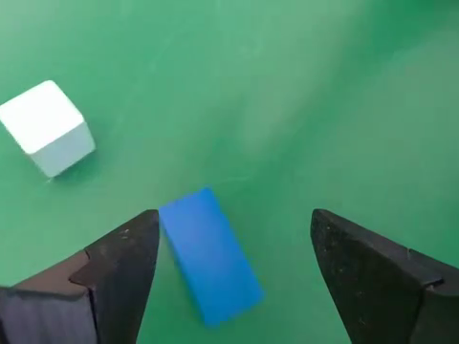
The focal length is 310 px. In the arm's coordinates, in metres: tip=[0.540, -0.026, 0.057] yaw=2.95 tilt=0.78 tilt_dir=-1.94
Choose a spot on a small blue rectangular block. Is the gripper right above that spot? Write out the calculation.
Small blue rectangular block: pixel (209, 253)
Where the gripper would land: (213, 250)
Error right in the picture: about -0.002 m
Error up in the picture: about -0.002 m
Picture right, in the arm's axes = (cos(yaw), sin(yaw)) = (cos(2.95), sin(2.95)) = (-0.982, 0.190)
Picture up, in the arm's axes = (-sin(yaw), cos(yaw)) = (-0.190, -0.982)
Move = error right * picture right + error up * picture up = -0.002 * (-0.982, 0.190) + (-0.002) * (-0.190, -0.982) = (0.002, 0.002) m
Goal = tip + move = (0.540, -0.026) + (0.002, 0.002) = (0.542, -0.024) m
Length of the move = sqrt(0.002^2 + 0.002^2) = 0.003 m
Lined up (within 0.02 m)? 0.003 < 0.02, so yes
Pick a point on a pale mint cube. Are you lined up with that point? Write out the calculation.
Pale mint cube: pixel (45, 128)
Where the gripper would land: (213, 250)
Error right in the picture: about -0.078 m
Error up in the picture: about 0.047 m
Picture right, in the arm's axes = (cos(yaw), sin(yaw)) = (cos(2.95), sin(2.95)) = (-0.982, 0.190)
Picture up, in the arm's axes = (-sin(yaw), cos(yaw)) = (-0.190, -0.982)
Move = error right * picture right + error up * picture up = -0.078 * (-0.982, 0.190) + 0.047 * (-0.190, -0.982) = (0.068, -0.061) m
Goal = tip + move = (0.540, -0.026) + (0.068, -0.061) = (0.608, -0.087) m
Length of the move = sqrt(0.068^2 + (-0.061)^2) = 0.091 m
Lined up (within 0.02 m)? 0.091 >= 0.02, so no
